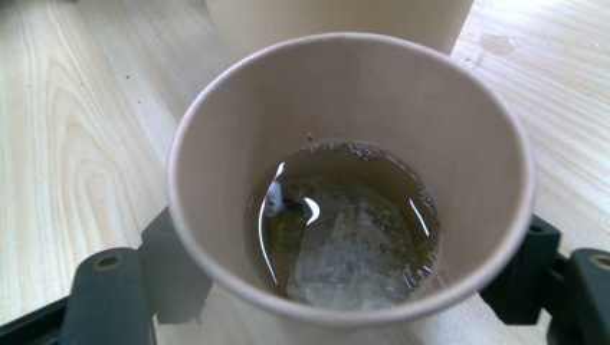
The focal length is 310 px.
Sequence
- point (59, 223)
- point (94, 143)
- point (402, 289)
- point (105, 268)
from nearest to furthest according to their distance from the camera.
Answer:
point (105, 268) → point (402, 289) → point (59, 223) → point (94, 143)

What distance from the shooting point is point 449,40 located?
0.151 metres

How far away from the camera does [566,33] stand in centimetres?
20.4

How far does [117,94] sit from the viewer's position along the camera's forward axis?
0.210 meters

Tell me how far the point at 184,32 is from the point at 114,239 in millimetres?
175

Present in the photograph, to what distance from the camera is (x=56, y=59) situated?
242 millimetres

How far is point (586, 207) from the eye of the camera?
0.136m

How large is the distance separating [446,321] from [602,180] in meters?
0.103

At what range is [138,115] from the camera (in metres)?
0.195

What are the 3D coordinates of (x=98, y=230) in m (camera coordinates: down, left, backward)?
(0.028, 0.100, -0.151)

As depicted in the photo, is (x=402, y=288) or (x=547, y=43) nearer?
(x=402, y=288)

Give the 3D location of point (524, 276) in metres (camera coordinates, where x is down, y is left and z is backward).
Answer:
(0.023, -0.049, -0.068)

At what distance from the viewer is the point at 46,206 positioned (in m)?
0.162

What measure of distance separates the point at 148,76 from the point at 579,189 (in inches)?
10.14

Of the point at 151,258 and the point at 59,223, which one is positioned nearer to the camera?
the point at 151,258

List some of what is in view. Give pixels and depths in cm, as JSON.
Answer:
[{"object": "beige container", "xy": [338, 17], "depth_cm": 11.6}, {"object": "brown liquid", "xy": [334, 166], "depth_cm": 9.9}]

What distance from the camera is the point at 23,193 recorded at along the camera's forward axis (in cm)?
16.8

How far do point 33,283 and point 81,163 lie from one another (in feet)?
0.222
